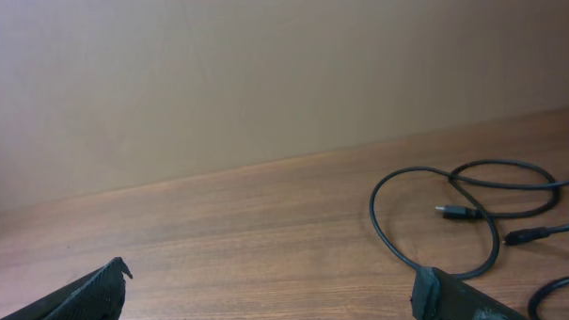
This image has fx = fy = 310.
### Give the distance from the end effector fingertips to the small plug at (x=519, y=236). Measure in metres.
0.325

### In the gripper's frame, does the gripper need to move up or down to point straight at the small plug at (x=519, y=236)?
down

